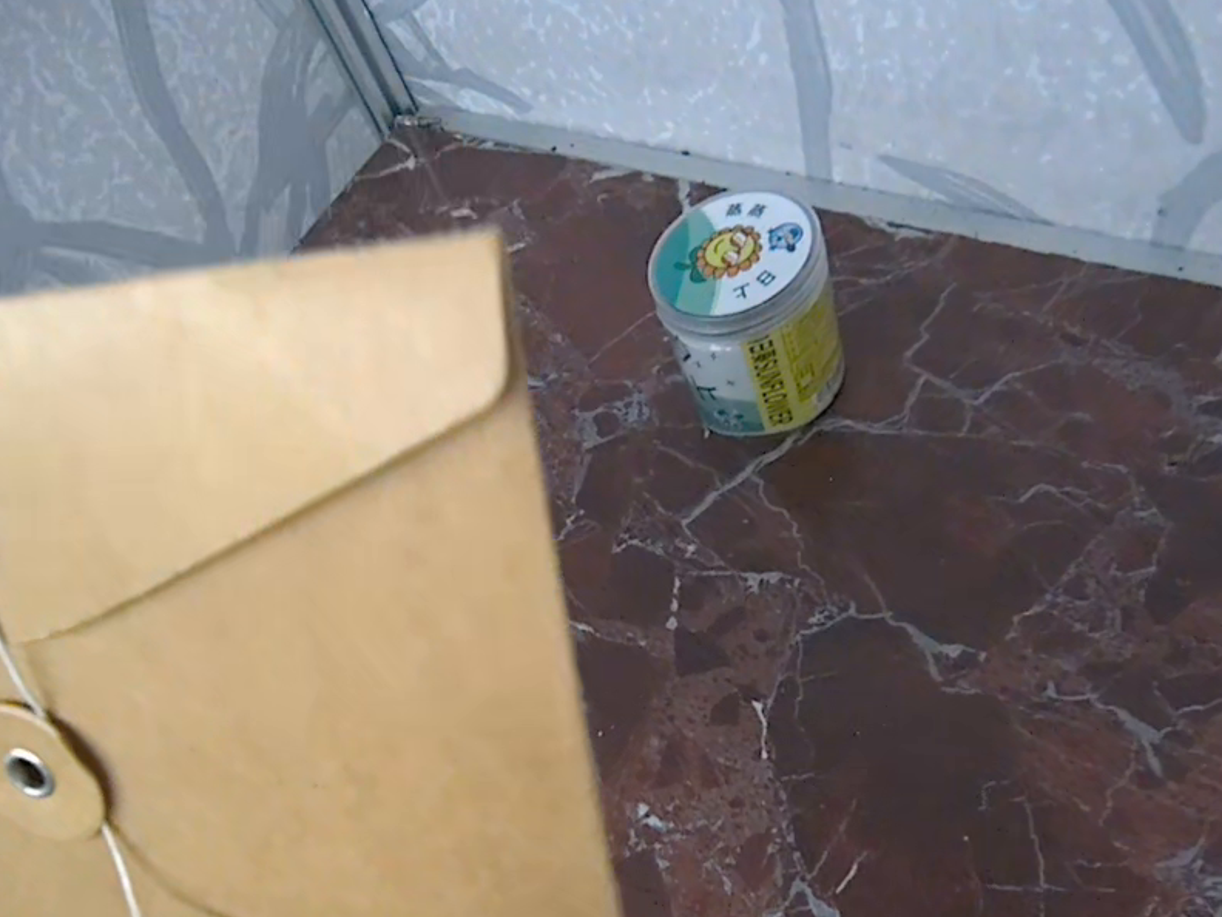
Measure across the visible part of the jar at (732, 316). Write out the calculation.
True span ≈ 7.9 cm
Endpoints: (665, 328), (830, 299)
Apparent span = sqrt((830 - 665)^2 + (328 - 299)^2) = 168 px
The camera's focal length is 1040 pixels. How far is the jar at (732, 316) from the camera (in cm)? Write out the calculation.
Depth = focal length * true span / apparent span = 1040 * 7.9 / 168 = 48.9 cm
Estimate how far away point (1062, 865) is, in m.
0.399
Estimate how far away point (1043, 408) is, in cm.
49.9
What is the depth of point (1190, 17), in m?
0.459
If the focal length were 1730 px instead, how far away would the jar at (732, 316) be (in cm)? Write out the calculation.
Depth = focal length * true span / apparent span = 1730 * 7.9 / 168 = 81.4 cm
